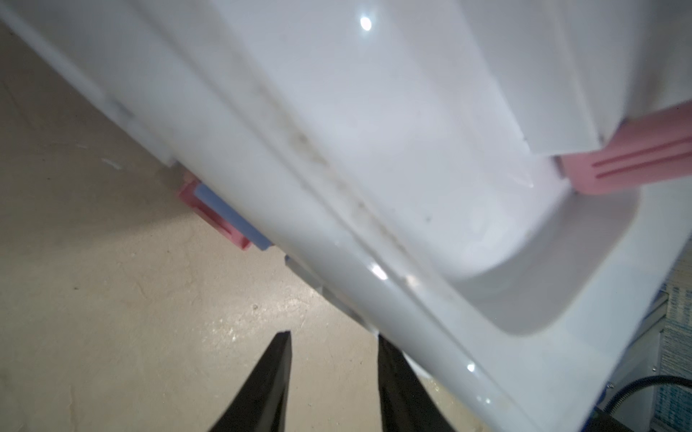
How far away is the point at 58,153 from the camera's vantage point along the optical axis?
0.397 feet

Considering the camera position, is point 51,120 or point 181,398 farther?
point 181,398

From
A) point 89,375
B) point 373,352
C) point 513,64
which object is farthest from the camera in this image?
point 373,352

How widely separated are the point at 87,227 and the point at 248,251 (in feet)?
0.273

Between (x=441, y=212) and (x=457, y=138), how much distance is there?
21mm

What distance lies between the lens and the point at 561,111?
6.5cm

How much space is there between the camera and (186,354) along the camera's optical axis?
15.6 centimetres

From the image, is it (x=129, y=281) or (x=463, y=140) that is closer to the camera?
(x=463, y=140)

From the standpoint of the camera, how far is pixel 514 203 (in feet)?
0.259

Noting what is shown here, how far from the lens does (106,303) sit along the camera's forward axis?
13.7 cm

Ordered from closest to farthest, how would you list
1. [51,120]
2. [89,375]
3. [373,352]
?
[51,120], [89,375], [373,352]

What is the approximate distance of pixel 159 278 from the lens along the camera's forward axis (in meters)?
0.144

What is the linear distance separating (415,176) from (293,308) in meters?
0.143

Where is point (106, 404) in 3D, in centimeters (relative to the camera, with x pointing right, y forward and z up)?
(-13.6, 14.4, -11.0)

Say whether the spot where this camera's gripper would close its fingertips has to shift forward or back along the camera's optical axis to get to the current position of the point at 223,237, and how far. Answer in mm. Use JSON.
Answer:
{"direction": "forward", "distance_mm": 59}

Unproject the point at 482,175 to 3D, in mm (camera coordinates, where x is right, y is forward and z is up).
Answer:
(46, 75, 10)

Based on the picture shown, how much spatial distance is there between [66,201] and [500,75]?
19.5 centimetres

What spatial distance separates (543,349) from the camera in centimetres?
7.1

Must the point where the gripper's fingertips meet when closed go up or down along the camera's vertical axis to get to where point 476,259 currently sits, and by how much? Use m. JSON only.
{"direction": "up", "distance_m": 0.036}

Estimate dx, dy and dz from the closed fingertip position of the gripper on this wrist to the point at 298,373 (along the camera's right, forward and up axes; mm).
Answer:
(-26, 92, -67)

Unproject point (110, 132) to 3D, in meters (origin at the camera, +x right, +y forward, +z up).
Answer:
(-0.117, 0.127, 0.038)

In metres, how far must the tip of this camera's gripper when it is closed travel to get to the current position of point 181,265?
0.108

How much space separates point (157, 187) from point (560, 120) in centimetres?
17.8

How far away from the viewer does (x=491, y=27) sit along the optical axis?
0.198 ft

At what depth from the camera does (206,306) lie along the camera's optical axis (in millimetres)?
156

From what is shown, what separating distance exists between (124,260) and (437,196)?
16.6 centimetres

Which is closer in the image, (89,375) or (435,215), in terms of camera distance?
(435,215)
